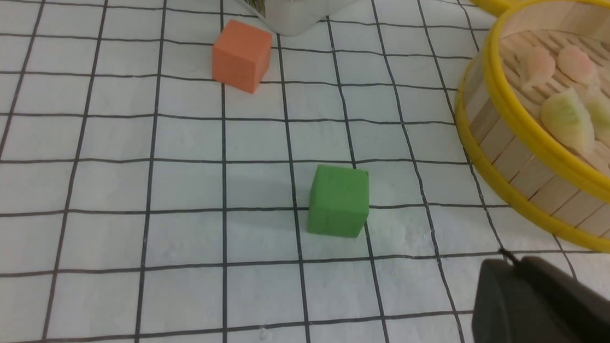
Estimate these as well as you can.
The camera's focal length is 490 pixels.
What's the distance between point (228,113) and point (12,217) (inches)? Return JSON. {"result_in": 6}
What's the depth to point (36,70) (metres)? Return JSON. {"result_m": 0.38}
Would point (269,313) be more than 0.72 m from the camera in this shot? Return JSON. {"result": false}
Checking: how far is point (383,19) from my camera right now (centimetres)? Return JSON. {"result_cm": 47}
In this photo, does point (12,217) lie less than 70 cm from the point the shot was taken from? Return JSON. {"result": true}
